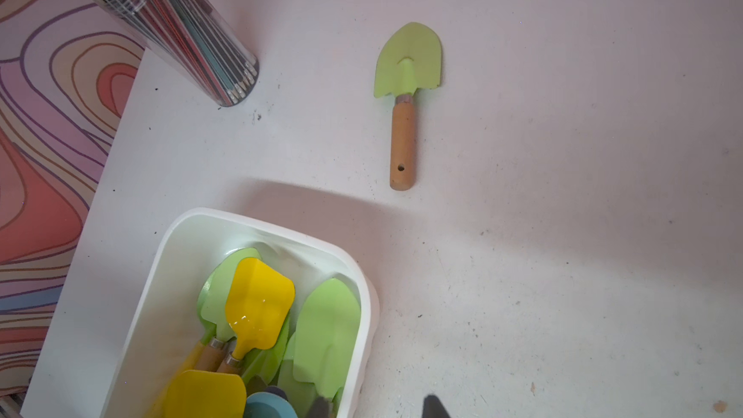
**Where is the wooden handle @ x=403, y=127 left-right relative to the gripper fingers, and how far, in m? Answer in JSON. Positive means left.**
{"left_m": -0.027}

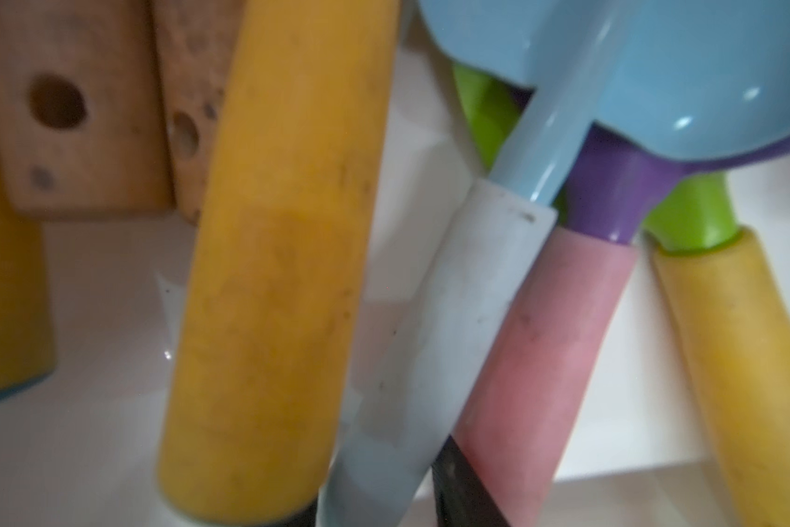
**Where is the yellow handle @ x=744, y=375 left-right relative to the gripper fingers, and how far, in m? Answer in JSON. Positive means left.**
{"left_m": -0.081}

